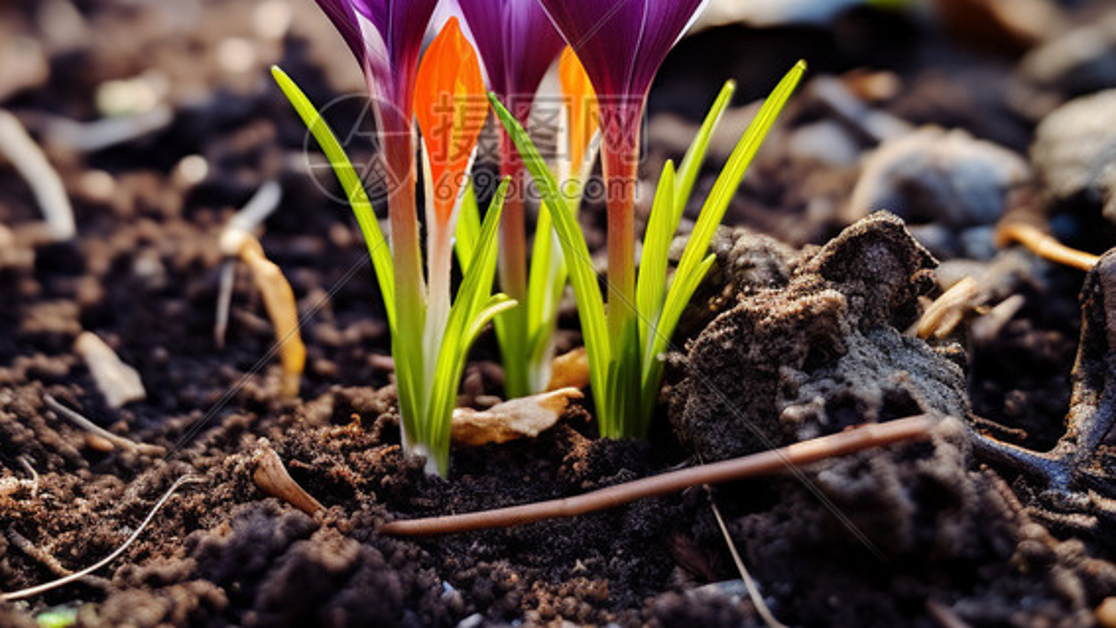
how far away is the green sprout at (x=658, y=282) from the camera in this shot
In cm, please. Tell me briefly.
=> Close to 22.8 centimetres.
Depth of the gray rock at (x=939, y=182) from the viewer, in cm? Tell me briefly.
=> It's about 30.5 centimetres away.
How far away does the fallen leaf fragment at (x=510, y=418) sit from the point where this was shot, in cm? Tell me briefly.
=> Maybe 23.7 centimetres.
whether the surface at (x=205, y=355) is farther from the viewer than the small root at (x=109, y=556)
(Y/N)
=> Y.
